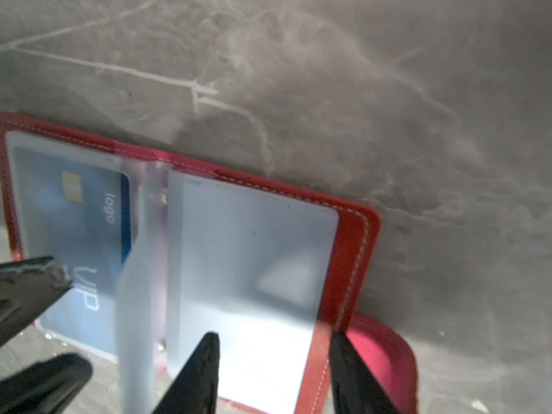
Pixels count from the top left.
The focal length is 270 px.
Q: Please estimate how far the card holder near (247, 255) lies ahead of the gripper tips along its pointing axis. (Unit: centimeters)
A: 2.0 centimeters
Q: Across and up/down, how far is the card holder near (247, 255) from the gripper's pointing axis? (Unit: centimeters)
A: 0.8 centimeters to the left and 2.2 centimeters up
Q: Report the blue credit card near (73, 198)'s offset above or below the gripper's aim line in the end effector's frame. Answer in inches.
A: 1.5 inches up
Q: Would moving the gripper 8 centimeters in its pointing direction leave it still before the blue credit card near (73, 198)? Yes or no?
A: no
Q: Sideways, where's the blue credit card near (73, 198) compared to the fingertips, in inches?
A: 3.1 inches to the left
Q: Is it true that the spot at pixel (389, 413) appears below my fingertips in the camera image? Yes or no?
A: yes
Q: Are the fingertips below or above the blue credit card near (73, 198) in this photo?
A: below
